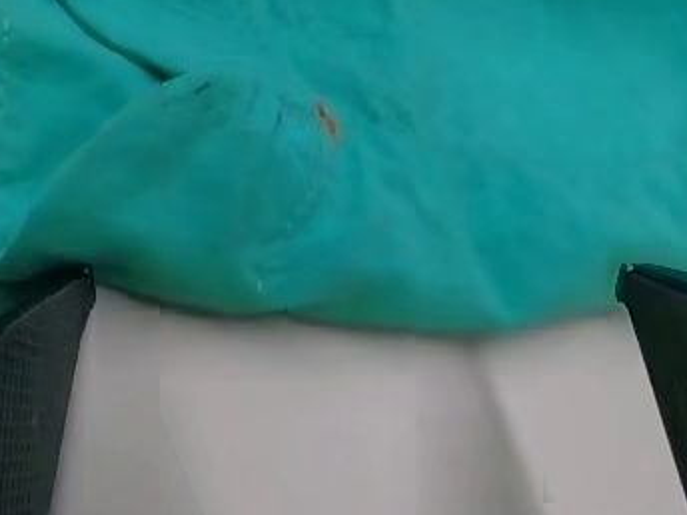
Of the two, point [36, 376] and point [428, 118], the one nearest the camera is point [36, 376].
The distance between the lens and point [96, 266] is 9 cm.
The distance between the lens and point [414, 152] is 13 cm.
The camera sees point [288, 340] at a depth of 12 cm.
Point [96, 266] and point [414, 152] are 6 cm apart.
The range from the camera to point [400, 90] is 13 cm.
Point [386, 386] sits 12 cm from the camera.
